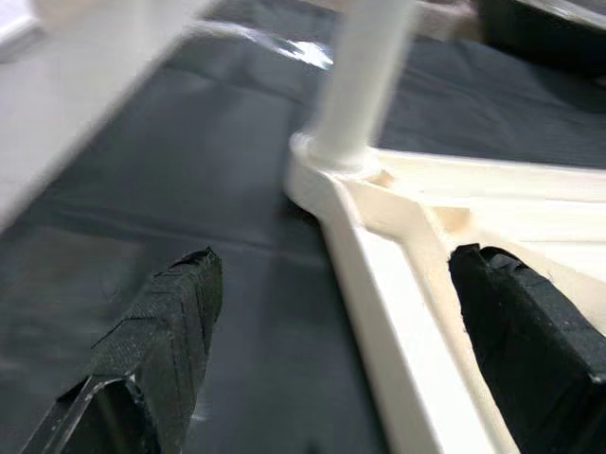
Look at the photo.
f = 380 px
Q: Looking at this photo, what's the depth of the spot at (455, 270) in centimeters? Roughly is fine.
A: 10 centimeters.
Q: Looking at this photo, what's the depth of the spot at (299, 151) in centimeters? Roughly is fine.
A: 26 centimeters.
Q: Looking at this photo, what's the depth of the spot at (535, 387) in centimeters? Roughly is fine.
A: 7 centimeters.
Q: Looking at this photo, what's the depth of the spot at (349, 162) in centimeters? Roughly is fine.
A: 25 centimeters.
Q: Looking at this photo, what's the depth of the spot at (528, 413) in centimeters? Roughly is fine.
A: 7 centimeters.
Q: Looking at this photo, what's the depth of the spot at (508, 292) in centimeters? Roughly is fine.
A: 8 centimeters.
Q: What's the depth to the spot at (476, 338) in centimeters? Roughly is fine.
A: 9 centimeters.
